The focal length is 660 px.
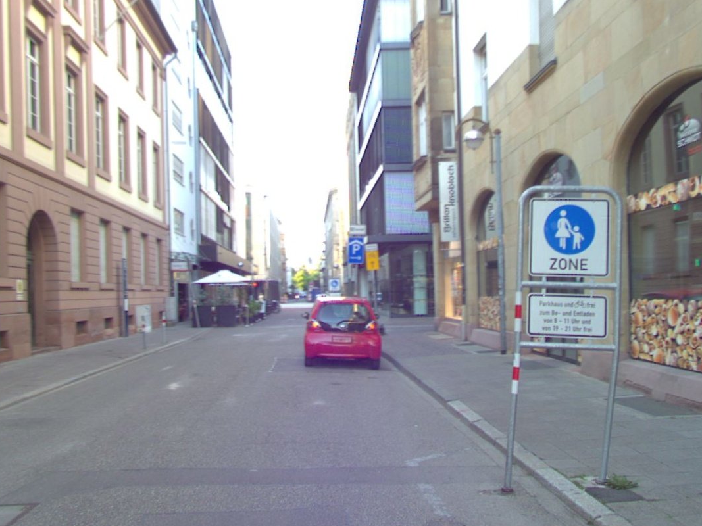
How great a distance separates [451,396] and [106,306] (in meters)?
16.4

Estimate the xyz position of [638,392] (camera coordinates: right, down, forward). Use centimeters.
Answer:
(368, 162, 867)

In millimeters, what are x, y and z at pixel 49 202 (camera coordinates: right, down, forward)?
(-8291, -1616, 17548)

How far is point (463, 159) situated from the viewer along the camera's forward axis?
17.9 metres

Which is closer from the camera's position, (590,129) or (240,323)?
(590,129)

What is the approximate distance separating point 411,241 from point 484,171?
17754mm

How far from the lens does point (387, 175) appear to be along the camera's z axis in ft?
113

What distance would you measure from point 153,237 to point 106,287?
7.62 m

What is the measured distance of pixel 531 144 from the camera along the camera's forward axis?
41.0 ft

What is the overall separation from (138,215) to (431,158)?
13683 millimetres

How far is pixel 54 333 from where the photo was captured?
700 inches

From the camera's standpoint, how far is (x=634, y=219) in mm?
5054

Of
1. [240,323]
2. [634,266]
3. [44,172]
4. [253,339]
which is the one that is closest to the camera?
[634,266]

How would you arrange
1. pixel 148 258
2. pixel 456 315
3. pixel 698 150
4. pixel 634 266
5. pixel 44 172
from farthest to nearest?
1. pixel 148 258
2. pixel 456 315
3. pixel 44 172
4. pixel 698 150
5. pixel 634 266

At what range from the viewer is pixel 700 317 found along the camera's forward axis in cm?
779

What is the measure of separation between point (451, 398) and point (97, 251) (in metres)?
16.0

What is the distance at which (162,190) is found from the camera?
31643mm

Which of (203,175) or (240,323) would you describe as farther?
(203,175)

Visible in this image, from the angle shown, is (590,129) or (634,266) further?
(590,129)

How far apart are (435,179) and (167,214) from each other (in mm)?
18222

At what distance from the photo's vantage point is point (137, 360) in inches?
654

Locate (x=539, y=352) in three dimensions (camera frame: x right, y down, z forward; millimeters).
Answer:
(3648, 1698, 13014)

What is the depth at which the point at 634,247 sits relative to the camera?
503 centimetres
